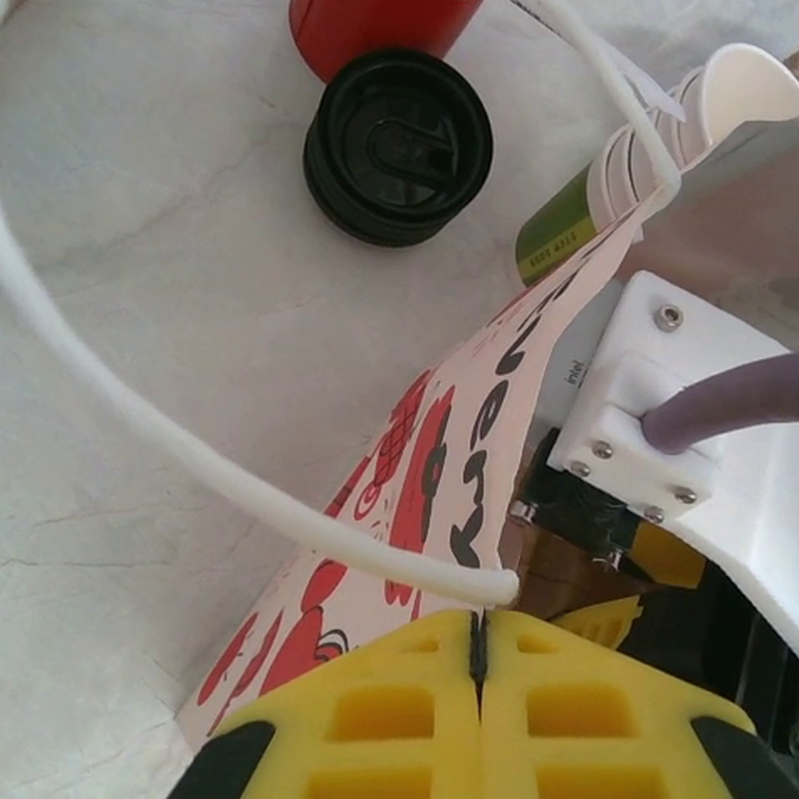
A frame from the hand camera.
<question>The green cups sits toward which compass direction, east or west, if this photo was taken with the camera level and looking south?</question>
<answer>west</answer>
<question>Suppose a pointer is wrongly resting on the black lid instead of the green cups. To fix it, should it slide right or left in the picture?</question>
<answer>right</answer>
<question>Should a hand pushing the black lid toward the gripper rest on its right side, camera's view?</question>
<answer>no</answer>
